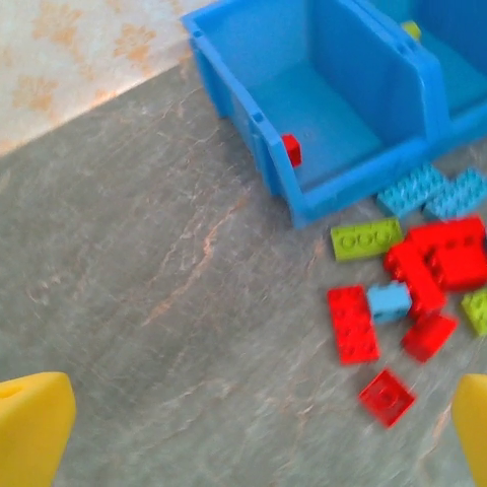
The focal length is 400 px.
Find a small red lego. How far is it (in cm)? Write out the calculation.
Pixel: (385, 398)
Endpoints: (373, 413), (401, 384)
Size in the image = √((401 - 373)² + (413 - 384)²) = 40 px
Real size ≈ 3.1 cm
Depth = focal length × real size / size in the image = 400 × 3.1 / 40 = 31.0 cm
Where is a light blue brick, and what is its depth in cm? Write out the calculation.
Pixel: (389, 301)
Endpoints: (370, 306), (409, 298)
Size in the image = √((409 - 370)² + (306 - 298)²) = 40 px
Real size ≈ 3.3 cm
Depth = focal length × real size / size in the image = 400 × 3.3 / 40 = 33.0 cm
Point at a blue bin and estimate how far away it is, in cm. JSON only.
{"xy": [373, 101], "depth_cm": 41.3}
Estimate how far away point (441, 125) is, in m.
0.359
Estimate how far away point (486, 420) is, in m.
0.082
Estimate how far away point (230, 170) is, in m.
0.450
